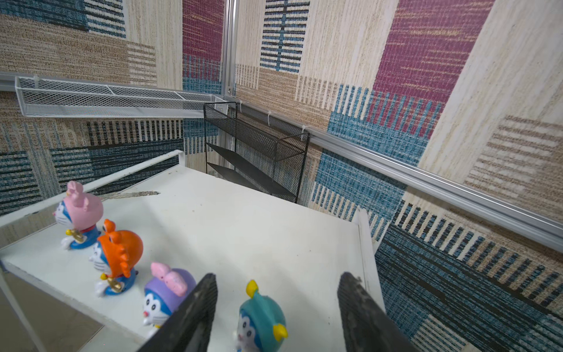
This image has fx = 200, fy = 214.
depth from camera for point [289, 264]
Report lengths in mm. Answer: 193 mm
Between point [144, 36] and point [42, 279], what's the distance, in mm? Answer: 585 mm
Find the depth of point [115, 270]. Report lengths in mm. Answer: 128 mm
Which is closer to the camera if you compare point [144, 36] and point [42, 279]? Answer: point [42, 279]
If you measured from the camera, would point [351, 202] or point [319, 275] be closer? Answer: point [319, 275]
